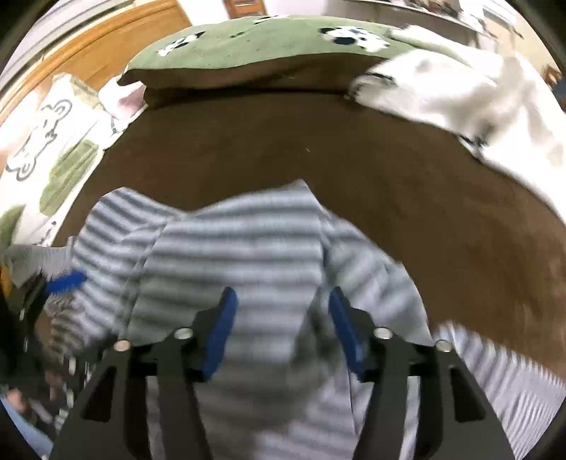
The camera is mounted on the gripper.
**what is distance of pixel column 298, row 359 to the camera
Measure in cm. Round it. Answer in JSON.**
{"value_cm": 11}

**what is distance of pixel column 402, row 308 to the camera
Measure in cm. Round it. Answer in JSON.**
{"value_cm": 13}

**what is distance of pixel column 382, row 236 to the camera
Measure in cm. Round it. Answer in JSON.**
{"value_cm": 18}

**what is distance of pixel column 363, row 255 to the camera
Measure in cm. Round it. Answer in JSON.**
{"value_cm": 15}

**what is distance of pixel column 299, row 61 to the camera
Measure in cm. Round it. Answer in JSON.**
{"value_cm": 29}

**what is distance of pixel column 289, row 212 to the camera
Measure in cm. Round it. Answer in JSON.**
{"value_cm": 15}

